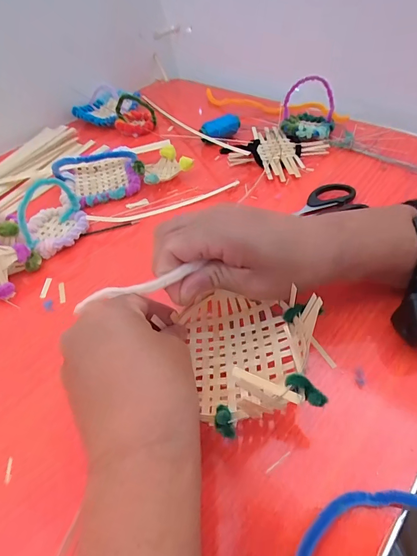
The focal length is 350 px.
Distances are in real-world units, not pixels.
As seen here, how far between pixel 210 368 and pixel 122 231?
0.618 feet

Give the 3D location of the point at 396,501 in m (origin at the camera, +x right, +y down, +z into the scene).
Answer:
(0.102, 0.121, 0.192)

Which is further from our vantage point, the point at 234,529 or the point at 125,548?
the point at 234,529

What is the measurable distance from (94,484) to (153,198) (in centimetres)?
31.1

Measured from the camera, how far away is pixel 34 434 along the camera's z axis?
23.6 cm

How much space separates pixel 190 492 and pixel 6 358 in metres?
0.205

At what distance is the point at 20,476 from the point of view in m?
0.222

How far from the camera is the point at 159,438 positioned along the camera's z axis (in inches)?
6.31

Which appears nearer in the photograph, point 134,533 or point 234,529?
point 134,533

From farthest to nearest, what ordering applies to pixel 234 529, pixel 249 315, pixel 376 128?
pixel 376 128 → pixel 249 315 → pixel 234 529

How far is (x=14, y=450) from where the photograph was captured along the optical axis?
0.761 ft

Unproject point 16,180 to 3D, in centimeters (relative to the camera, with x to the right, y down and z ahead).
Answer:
(-23.7, -12.1, 43.6)

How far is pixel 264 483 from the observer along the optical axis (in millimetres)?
208

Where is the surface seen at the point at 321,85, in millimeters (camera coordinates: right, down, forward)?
(142, -242, 445)

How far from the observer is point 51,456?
228mm

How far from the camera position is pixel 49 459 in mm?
227

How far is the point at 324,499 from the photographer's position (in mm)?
200

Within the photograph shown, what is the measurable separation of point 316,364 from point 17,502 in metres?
0.209

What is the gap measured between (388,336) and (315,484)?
121mm

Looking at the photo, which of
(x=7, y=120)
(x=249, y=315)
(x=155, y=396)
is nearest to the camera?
(x=155, y=396)

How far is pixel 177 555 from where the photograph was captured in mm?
133

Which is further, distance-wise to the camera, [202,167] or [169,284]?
[202,167]

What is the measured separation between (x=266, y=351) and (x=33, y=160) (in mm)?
423
